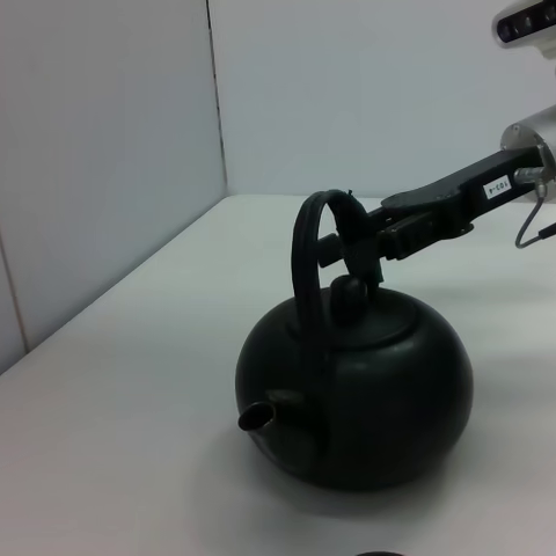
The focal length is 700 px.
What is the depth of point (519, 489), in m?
0.383
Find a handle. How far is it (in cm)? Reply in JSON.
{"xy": [350, 214], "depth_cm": 40.8}
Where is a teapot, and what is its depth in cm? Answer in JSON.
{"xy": [355, 375], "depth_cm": 35.6}
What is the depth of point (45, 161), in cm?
57.9
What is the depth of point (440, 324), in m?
0.392
